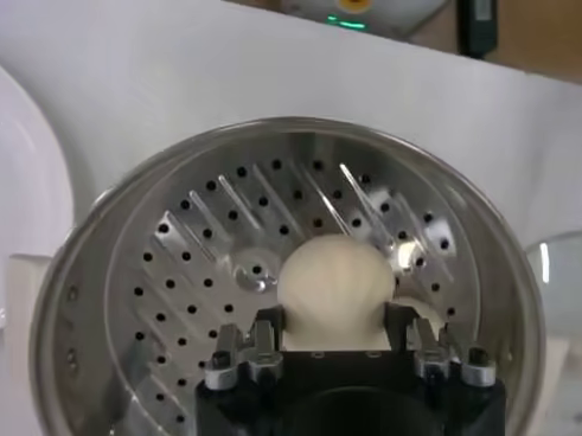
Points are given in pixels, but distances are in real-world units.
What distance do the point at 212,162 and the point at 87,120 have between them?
219 mm

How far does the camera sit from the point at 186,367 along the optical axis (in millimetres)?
306

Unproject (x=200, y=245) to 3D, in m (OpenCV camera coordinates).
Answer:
(-0.064, 0.020, 0.284)

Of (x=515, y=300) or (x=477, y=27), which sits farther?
(x=477, y=27)

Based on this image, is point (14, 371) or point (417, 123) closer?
point (14, 371)

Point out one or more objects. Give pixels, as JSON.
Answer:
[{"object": "small round cream-white dough bun", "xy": [336, 284]}]

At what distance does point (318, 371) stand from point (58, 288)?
0.161m

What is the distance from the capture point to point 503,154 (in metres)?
0.420

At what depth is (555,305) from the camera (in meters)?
0.447

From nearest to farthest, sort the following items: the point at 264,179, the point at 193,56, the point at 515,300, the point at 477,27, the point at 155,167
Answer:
1. the point at 155,167
2. the point at 515,300
3. the point at 264,179
4. the point at 193,56
5. the point at 477,27

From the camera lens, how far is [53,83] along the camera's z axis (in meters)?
0.403

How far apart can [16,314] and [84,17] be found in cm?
29.5

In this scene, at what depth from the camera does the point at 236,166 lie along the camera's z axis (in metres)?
0.270

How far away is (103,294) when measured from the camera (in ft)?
0.934

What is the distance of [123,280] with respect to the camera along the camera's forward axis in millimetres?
290

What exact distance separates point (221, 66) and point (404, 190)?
23.9 centimetres

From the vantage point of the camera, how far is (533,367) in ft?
0.736

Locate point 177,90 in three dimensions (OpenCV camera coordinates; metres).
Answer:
(-0.114, -0.129, 0.406)
